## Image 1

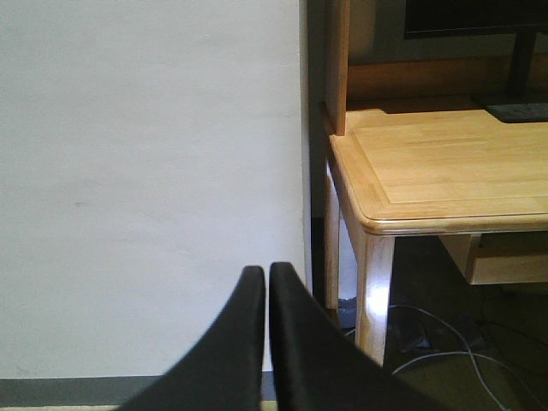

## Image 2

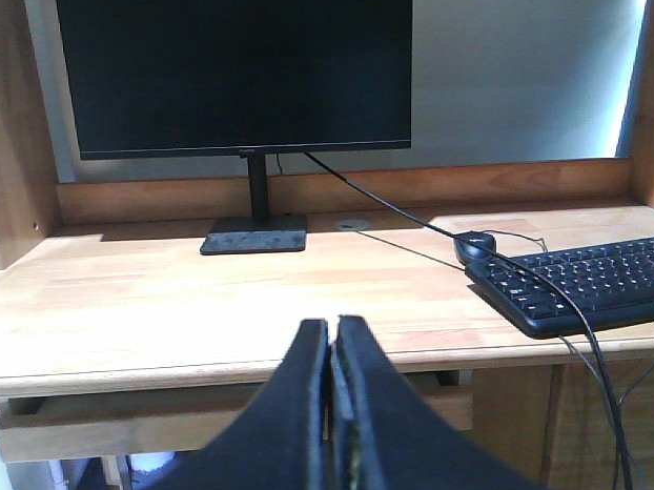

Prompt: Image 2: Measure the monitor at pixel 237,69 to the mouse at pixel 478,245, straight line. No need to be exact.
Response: 469 mm

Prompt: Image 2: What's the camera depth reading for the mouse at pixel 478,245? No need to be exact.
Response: 769 mm

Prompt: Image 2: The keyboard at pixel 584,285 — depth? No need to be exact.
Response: 653 mm

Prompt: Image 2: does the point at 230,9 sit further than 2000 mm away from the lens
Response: no

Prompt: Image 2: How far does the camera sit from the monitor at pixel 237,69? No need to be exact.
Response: 835 mm

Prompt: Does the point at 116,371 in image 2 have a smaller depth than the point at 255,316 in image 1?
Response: no

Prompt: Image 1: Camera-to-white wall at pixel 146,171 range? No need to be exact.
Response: 816 mm

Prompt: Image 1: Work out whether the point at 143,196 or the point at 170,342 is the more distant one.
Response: the point at 170,342

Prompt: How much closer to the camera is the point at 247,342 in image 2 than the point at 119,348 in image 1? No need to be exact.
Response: 420 mm

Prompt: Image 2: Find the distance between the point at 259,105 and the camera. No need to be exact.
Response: 859 mm

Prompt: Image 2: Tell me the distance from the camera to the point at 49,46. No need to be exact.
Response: 947 mm

